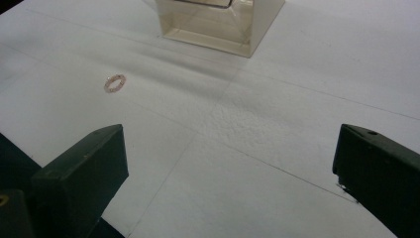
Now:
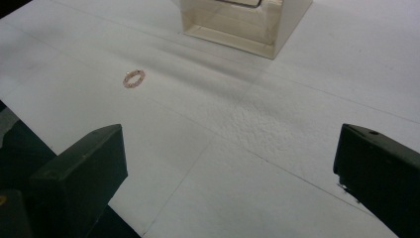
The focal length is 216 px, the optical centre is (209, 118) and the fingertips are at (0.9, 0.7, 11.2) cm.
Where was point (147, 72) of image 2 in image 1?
[127, 77]
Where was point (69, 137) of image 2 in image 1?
[51, 145]
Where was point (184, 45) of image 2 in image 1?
[164, 48]
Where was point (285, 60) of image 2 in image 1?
[261, 58]
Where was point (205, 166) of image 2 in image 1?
[187, 163]
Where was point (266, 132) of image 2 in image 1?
[245, 127]
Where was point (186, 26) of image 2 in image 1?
[165, 29]
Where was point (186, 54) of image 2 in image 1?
[166, 56]
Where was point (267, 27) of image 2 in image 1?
[241, 27]
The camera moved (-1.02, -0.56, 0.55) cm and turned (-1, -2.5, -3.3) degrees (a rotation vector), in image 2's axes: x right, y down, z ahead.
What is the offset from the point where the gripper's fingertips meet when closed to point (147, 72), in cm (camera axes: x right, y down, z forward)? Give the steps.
In image 1: (127, 77)
Lens distortion: small
Without the rotation = (127, 77) rotated by (1, 2.5, 3.3) degrees = (140, 69)
Shift in x = 140 - 147 = -7 px, too small to triangulate
Depth by eye ≈ 27.9 cm
Right of the camera = (x - centre x) * depth / focal length = (147 - 209) * 27.9 / 216 = -8.0 cm
Down from the camera = (y - centre y) * depth / focal length = (72 - 118) * 27.9 / 216 = -5.9 cm
From the fingertips = (right, down, depth) - fingertips = (-8.0, -5.9, 27.9) - (0.9, 0.7, 11.2) = (-8.9, -6.6, 16.7) cm
Is that point where the fingertips would close? no
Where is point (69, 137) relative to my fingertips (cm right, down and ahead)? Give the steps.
In image 1: (51, 145)
Lens distortion: small
Without the rotation = (51, 145) rotated by (1, 2.5, 3.3) degrees = (64, 132)
Shift in x = 64 - 69 = -5 px, too small to triangulate
Depth by eye ≈ 24.7 cm
Right of the camera = (x - centre x) * depth / focal length = (69 - 209) * 24.7 / 216 = -16.0 cm
Down from the camera = (y - centre y) * depth / focal length = (137 - 118) * 24.7 / 216 = 2.2 cm
From the fingertips = (right, down, depth) - fingertips = (-16.0, 2.2, 24.7) - (0.9, 0.7, 11.2) = (-16.9, 1.5, 13.5) cm
Is that point where the fingertips would close? no
